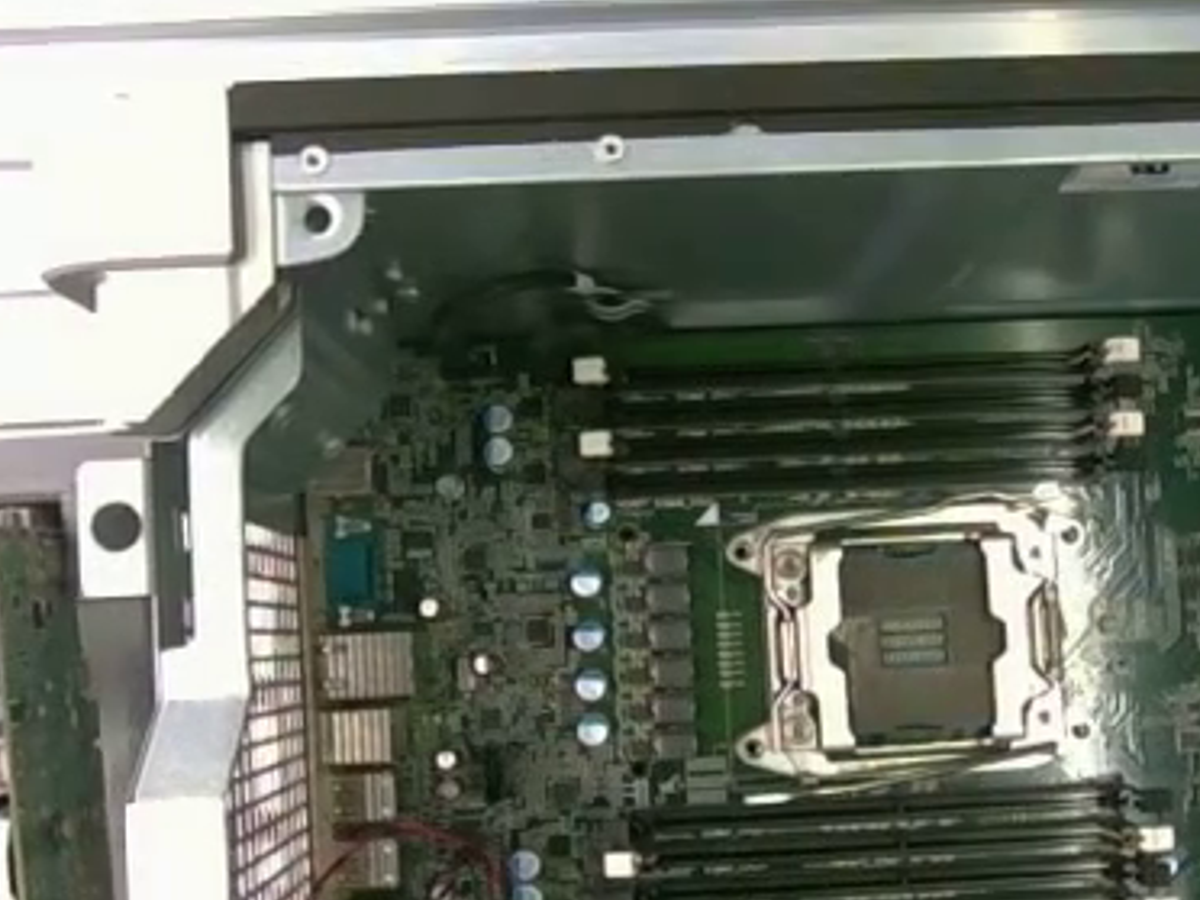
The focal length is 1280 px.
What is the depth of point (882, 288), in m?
0.33
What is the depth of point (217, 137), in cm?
21.0
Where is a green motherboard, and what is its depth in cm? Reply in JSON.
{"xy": [808, 669], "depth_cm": 35.6}
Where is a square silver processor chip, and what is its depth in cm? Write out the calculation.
Pixel: (914, 620)
Edges: (768, 650), (1061, 621)
Size in pixels = √((1061 − 768)² + (650 − 621)²) = 294 px
Physical size ≈ 8.4 cm
Distance = focal length × physical size ÷ size in pixels = 1280 × 8.4 ÷ 294 = 36.6 cm
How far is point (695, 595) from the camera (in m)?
0.36
